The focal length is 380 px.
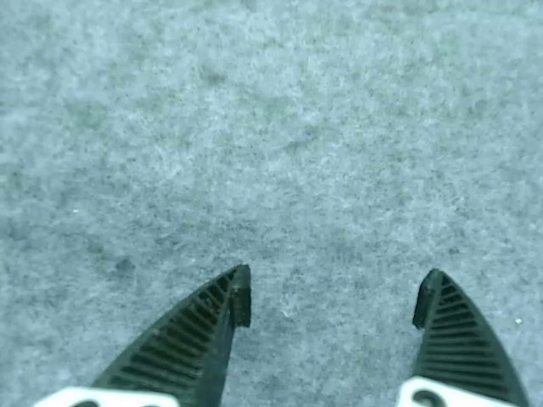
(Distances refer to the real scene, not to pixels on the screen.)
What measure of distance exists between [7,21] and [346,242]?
145 millimetres

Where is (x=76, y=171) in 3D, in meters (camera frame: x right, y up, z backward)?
(-0.070, 0.011, -0.132)

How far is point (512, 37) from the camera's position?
0.149m

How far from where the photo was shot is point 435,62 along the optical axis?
0.477 feet

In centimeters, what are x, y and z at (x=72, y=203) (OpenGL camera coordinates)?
(-7.1, 0.0, -13.2)

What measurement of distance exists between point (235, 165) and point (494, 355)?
9.4 centimetres

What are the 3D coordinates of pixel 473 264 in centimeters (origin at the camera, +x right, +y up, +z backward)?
(7.0, -2.2, -14.0)

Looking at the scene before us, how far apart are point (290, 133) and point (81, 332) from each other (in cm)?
9.9

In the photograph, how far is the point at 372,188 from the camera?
0.139m

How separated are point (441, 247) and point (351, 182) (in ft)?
0.132

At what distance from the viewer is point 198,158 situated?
0.135m

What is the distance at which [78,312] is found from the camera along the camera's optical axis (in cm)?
13.0

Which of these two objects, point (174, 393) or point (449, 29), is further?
point (449, 29)

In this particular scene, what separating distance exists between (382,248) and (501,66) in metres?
0.084

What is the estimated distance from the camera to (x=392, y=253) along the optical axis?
0.138 meters

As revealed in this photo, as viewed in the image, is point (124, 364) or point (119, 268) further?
point (119, 268)

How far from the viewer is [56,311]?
129 mm

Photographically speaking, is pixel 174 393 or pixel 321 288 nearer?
pixel 174 393

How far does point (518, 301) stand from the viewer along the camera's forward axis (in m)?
0.139

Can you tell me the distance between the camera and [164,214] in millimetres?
133

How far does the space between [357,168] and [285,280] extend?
0.048 metres
